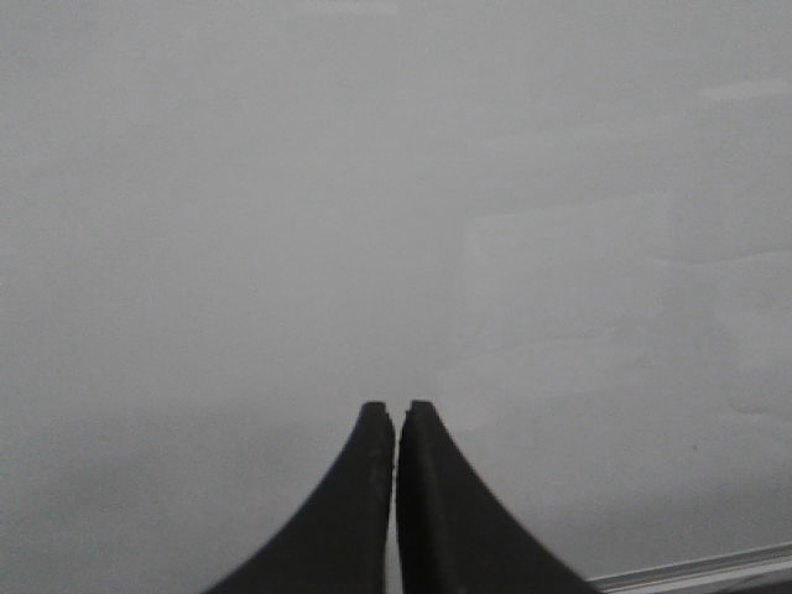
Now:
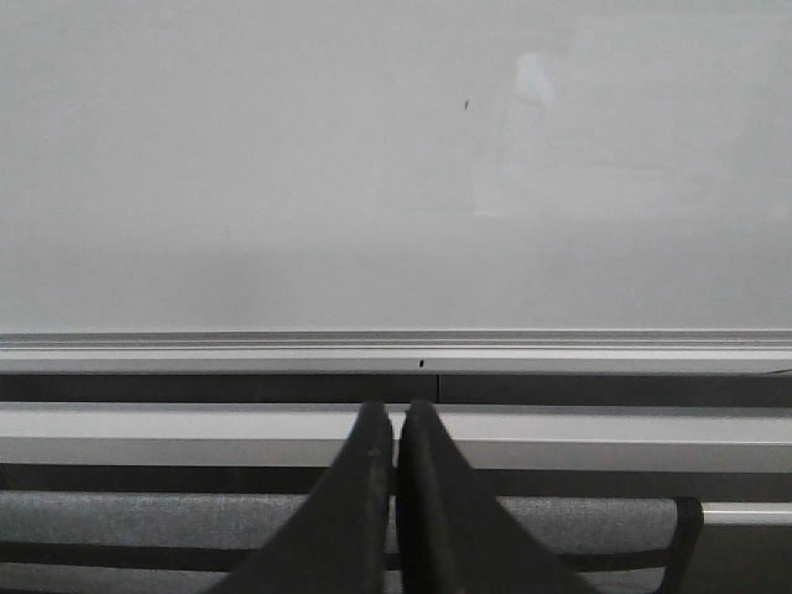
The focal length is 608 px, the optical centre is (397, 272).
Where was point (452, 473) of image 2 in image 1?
on the gripper
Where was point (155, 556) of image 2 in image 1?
out of view
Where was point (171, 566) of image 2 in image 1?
out of view
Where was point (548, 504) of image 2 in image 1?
out of view
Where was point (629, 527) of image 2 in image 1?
out of view
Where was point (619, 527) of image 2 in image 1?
out of view
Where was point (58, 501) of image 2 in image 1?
out of view
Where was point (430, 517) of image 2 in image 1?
on the gripper
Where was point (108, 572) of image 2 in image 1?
out of view
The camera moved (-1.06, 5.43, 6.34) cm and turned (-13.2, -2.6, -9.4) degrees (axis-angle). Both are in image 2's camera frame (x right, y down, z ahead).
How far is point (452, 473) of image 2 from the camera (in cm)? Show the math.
In image 1: it moves with the camera, so can't triangulate
Depth by eye ≈ 8.6 cm
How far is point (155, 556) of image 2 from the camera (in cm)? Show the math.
In image 1: out of view, so can't triangulate
Depth by eye ≈ 31.0 cm
